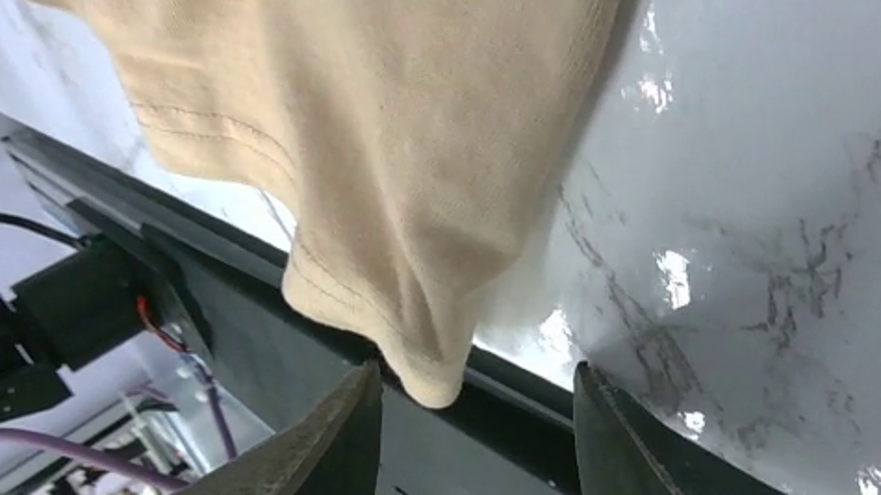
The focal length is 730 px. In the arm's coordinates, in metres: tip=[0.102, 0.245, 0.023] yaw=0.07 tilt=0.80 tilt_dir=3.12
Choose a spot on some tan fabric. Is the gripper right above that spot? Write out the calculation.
Tan fabric: pixel (353, 23)
Spot straight below the gripper: (534, 337)
Error right in the picture: about -0.039 m
Error up in the picture: about 0.061 m
Picture right, in the arm's axes = (cos(yaw), sin(yaw)) = (cos(0.07), sin(0.07)) = (0.998, 0.070)
Picture up, in the arm's axes = (-sin(yaw), cos(yaw)) = (-0.070, 0.998)
Move = error right * picture right + error up * picture up = -0.039 * (0.998, 0.070) + 0.061 * (-0.070, 0.998) = (-0.043, 0.058) m
Target = tip + move = (0.102, 0.245) + (-0.043, 0.058) = (0.059, 0.303) m
Distance to move = sqrt((-0.043)^2 + 0.058^2) = 0.072 m
Lined up (within 0.02 m)? 0.072 >= 0.02, so no
